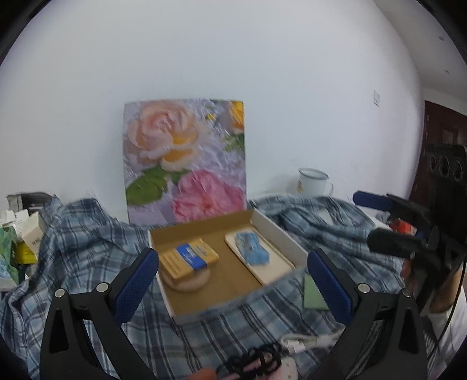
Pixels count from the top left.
Question: For someone facing the lens head-on, which arm, left or right, could reach the plaid cloth near (86, 247) without crossing their body?
Answer: Right

Question: Which fits the blank to make this true, farther from or closer to: 'the blue tissue pack near (247, 242) is ___ the camera than the white enamel mug near (312, 180)'?
Answer: Closer to

Question: Sweeping a ruler's edge top-to-bottom across the picture, which object does it meet first, the blue tissue pack near (247, 242) or the white enamel mug near (312, 180)?
Answer: The white enamel mug

